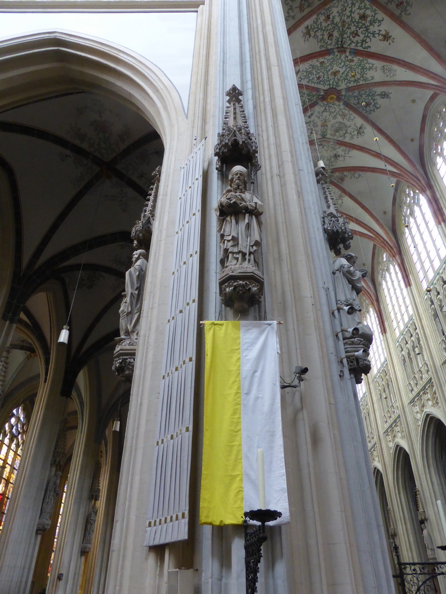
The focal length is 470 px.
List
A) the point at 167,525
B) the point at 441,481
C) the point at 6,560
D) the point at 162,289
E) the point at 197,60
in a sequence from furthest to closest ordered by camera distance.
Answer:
the point at 441,481
the point at 6,560
the point at 197,60
the point at 162,289
the point at 167,525

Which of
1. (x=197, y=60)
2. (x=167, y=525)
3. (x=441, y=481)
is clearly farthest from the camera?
(x=441, y=481)

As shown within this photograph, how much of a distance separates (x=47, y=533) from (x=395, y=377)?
49.4ft

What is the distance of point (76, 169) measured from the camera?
458 inches

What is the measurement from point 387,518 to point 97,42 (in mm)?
18280

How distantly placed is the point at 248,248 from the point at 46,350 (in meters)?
12.3

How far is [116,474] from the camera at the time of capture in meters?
18.7

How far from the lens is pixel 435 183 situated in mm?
15133

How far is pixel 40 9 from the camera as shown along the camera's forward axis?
359 inches

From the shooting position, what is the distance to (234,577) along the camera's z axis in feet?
9.33

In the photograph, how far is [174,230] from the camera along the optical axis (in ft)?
18.0

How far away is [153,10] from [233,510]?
9155mm

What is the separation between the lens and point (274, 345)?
3.75m

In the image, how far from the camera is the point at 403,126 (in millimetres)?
15422

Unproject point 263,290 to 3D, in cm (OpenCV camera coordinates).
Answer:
(36, -6, 414)

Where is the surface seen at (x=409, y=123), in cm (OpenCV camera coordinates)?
(611, -569, 1536)

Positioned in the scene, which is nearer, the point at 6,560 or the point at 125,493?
the point at 125,493

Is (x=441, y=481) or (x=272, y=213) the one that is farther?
(x=441, y=481)

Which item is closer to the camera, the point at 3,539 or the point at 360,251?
the point at 3,539

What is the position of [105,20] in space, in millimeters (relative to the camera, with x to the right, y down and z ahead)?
(-2226, -5249, 8883)

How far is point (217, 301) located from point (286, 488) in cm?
171

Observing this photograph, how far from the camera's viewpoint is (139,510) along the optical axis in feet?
11.8

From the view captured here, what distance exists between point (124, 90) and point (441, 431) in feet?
44.6
